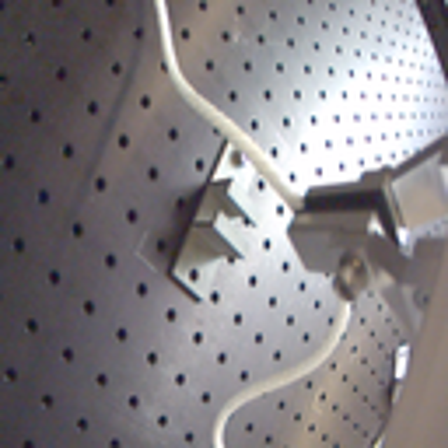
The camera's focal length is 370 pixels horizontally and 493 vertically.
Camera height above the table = 0.210 metres
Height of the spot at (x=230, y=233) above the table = 0.029 metres
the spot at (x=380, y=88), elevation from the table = 0.000 metres
